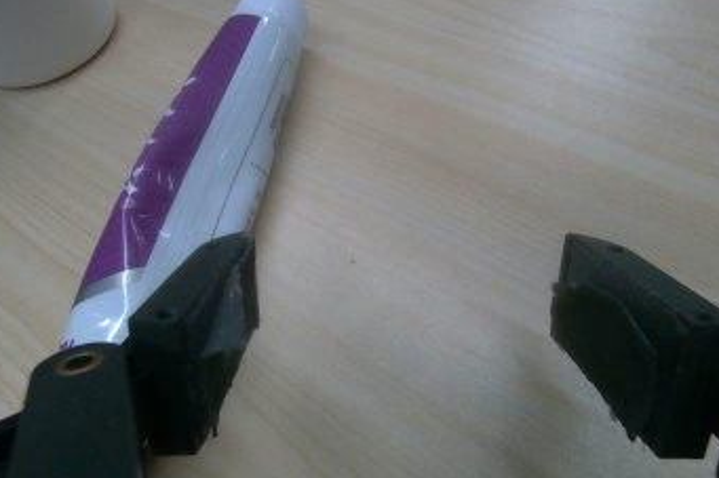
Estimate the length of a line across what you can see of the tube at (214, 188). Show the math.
Physical size ≈ 3.6 cm
Endpoints: (141, 152), (256, 209)
Size in pixels = sqrt((256 - 141)^2 + (209 - 152)^2) = 128 px
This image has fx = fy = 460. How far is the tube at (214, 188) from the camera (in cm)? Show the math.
Depth = focal length * physical size / size in pixels = 460 * 3.6 / 128 = 12.9 cm
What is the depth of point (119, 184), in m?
0.165
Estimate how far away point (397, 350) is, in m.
0.123
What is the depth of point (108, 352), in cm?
6.6
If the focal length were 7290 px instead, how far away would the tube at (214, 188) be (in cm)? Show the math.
Depth = focal length * physical size / size in pixels = 7290 * 3.6 / 128 = 205.0 cm
